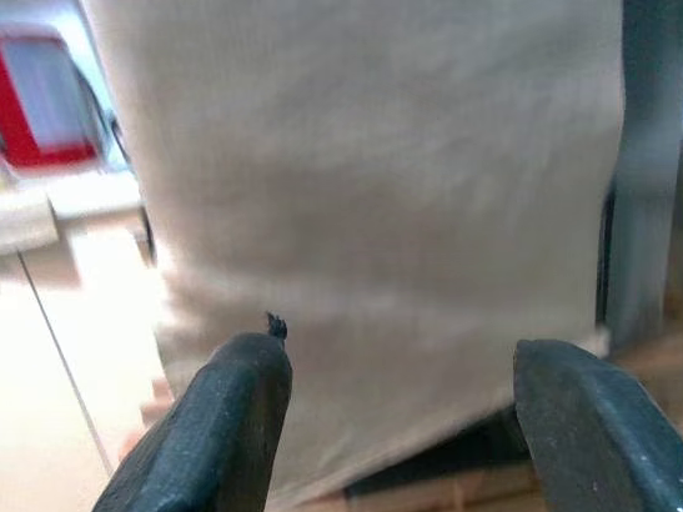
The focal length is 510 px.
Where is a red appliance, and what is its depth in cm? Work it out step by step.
Position in the image: (20, 81)
Endpoints: (29, 31), (29, 166)
Span in pixels = 166 - 31 = 135 px
Real span ≈ 26.1 cm
Depth = focal length * real span / span in pixels = 510 * 26.1 / 135 = 98.6 cm
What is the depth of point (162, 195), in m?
0.336
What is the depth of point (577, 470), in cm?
7.6
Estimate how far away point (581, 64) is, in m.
0.342
